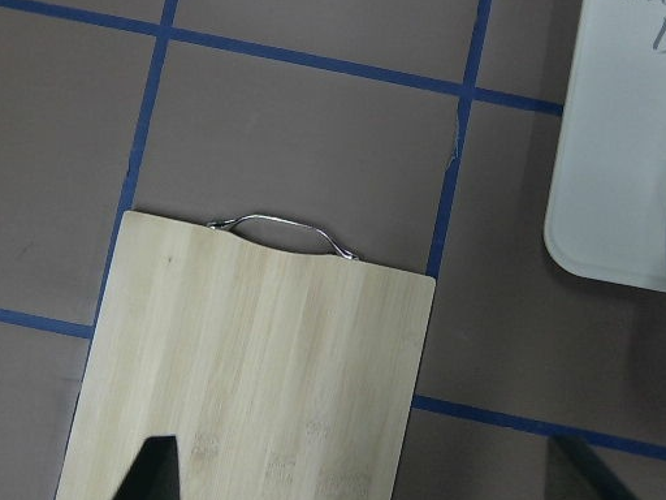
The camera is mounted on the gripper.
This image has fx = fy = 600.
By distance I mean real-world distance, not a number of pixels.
straight-line distance pixel (181,85) to pixel (424,41): 193 millimetres
pixel (441,326) distance from lens: 464 millimetres
camera range to pixel (638,406): 461 millimetres
pixel (85,185) camera range: 464 millimetres
pixel (211,478) range from camera: 448 millimetres
distance between pixel (441,326) and pixel (85,185): 297 millimetres
pixel (405,233) observed depth: 465 millimetres
